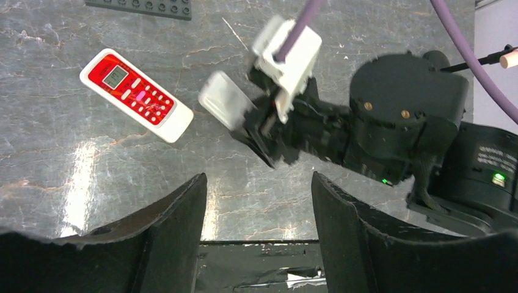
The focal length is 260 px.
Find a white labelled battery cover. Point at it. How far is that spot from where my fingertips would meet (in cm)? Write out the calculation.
Where the fingertips would meet: pixel (259, 181), depth ≈ 14.9 cm
White labelled battery cover: pixel (222, 97), depth ≈ 31.6 cm
Forward = object depth - fingertip depth = 31.6 - 14.9 = 16.7 cm
Right of the fingertips ≈ -4.7 cm
Down from the fingertips ≈ -7.8 cm
Straight-line distance = sqrt(forward^2 + right^2 + down^2) = sqrt(16.7^2 + (-4.7)^2 + (-7.8)^2) = 19.0 cm
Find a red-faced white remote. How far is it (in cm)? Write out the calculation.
Pixel: (110, 75)
Edge pixels: (124, 112), (149, 78)
Size in pixels = sqrt((149 - 124)^2 + (112 - 78)^2) = 42 px
True size ≈ 5.4 cm
Distance from the camera = focal length * true size / size in pixels = 260 * 5.4 / 42 = 33.4 cm
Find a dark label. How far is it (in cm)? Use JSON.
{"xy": [495, 159], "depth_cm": 18.8}
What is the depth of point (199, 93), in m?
0.38
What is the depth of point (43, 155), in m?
0.29
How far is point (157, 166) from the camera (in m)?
0.35
